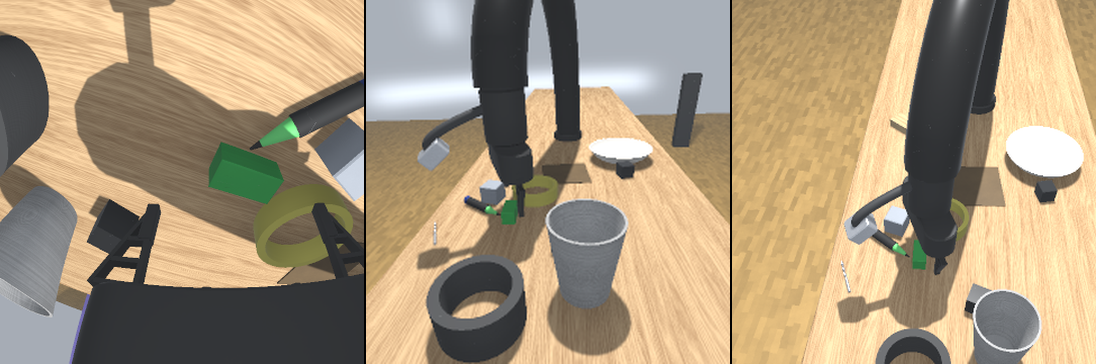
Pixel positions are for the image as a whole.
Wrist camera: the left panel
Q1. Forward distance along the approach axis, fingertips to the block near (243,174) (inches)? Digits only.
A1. 0.6

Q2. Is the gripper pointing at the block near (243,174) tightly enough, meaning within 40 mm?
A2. Yes

